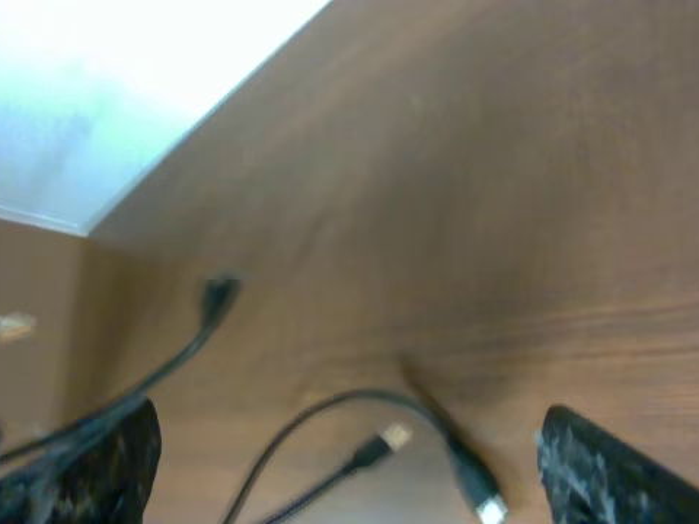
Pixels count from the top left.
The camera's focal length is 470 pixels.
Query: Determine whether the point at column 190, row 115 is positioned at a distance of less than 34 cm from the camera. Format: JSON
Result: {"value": false}
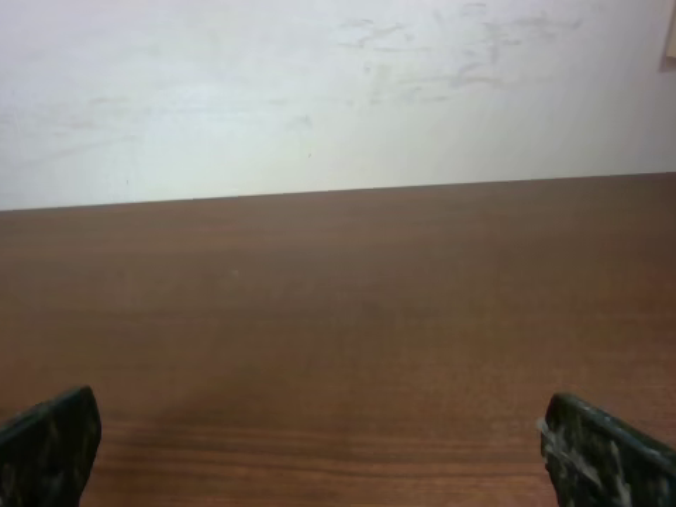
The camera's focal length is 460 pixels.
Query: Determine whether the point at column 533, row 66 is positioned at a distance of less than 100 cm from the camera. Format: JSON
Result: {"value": true}
